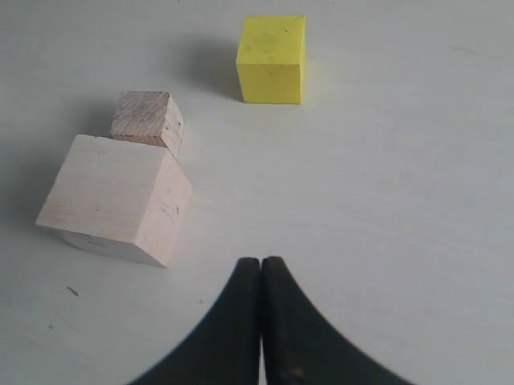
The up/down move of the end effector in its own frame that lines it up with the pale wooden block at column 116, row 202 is 5cm down.
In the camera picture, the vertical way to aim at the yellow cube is up.
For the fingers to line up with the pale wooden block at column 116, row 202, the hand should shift 10cm left.
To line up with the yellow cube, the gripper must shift right.
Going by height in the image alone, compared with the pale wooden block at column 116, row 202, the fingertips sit lower.
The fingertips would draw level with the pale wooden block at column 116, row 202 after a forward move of 17cm.
